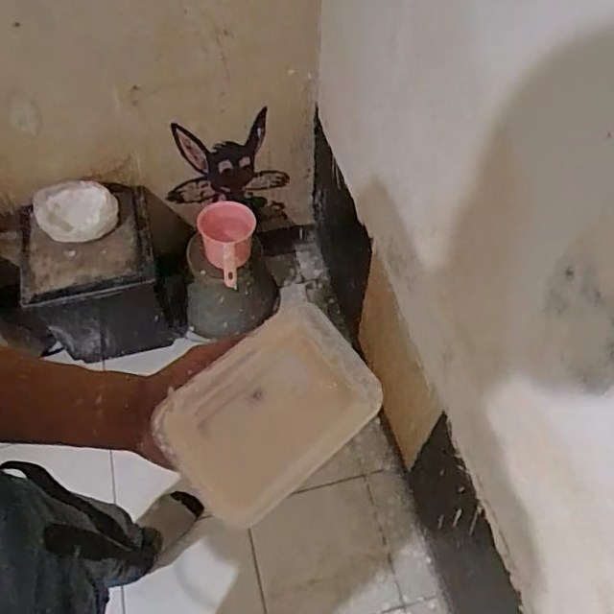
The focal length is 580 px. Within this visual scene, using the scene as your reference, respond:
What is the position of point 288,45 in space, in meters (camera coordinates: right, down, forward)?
(-0.040, -0.556, 1.233)

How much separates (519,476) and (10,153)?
1.16m

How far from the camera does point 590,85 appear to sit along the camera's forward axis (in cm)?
46.8

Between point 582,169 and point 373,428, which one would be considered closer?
point 582,169

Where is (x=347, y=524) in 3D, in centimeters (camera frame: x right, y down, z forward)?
(9.6, 51.4, 137.3)

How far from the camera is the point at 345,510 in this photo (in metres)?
1.39

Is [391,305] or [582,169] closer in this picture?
[582,169]

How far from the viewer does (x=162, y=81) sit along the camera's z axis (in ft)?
3.97

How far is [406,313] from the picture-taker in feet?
3.50

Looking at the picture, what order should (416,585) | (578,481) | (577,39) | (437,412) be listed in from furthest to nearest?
(416,585) → (437,412) → (578,481) → (577,39)

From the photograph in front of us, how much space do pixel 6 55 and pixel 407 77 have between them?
0.79 metres

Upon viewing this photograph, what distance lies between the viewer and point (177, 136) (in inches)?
52.51

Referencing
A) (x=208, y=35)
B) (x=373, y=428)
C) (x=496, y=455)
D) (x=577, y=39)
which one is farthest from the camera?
(x=373, y=428)

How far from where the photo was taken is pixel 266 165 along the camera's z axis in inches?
57.81

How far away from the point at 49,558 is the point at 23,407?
0.15 m

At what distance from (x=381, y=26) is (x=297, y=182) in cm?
55.6

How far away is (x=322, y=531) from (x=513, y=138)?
1.06m

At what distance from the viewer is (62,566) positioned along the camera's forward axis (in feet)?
1.69

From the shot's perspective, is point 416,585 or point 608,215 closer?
point 608,215

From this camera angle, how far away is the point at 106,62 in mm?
1155

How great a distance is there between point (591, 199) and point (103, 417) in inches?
18.09

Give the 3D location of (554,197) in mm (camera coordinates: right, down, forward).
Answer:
(241, -107, 564)

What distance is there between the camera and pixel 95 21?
1.09 meters
